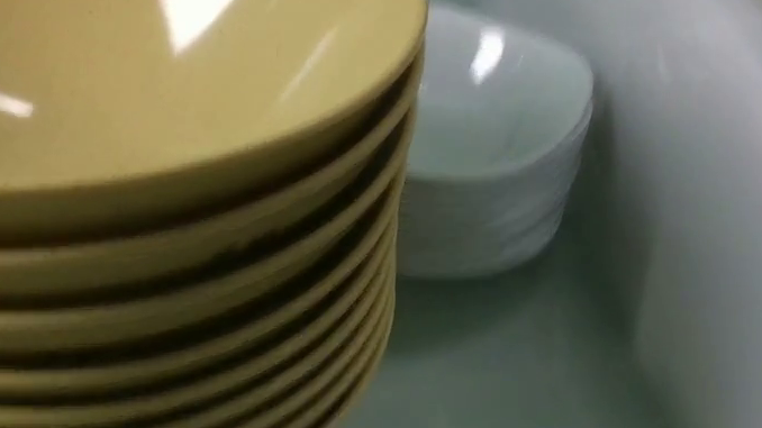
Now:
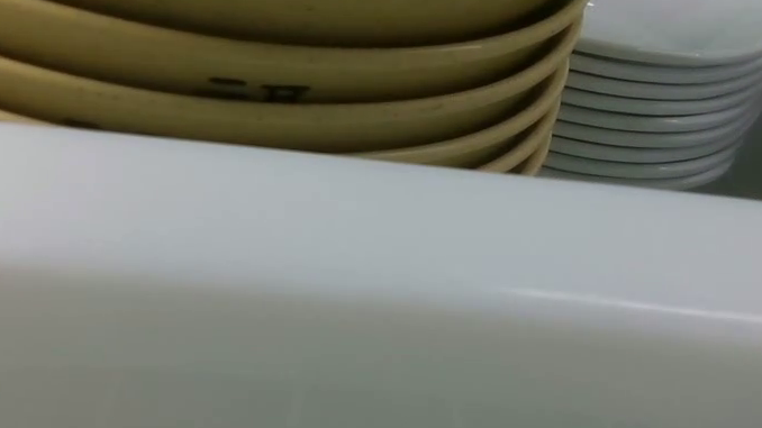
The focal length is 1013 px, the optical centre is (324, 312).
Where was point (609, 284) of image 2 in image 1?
out of view
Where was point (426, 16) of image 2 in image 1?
[266, 336]
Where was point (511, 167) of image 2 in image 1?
[358, 373]
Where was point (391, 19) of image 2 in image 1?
[242, 348]
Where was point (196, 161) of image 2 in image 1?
out of view
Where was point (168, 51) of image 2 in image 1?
[95, 412]
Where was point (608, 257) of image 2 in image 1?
out of view
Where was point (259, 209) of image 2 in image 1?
out of view
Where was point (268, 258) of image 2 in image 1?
out of view
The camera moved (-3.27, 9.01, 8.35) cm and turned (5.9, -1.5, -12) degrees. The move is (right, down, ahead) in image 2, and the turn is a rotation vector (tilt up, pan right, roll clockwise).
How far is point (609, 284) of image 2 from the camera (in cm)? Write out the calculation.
Same point in image 1: out of view, so can't triangulate
Depth ~ 13.2 cm
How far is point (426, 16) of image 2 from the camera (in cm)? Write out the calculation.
Same point in image 1: (266, 336)
Lens distortion: small
Without the rotation = (266, 336) rotated by (-5.9, 1.5, 12) degrees = (277, 430)
Shift in y = 430 - 16 = 414 px
Pixels from centre = 430 - 312 = 118 px
Depth = (focal length * move down - pixels from centre * move ahead) / shift = (1013 * 9.01 - 118 * 8.35) / 414 = (9127.13 - 985.3) / 414 = 8141.83 / 414 = 19.7 cm
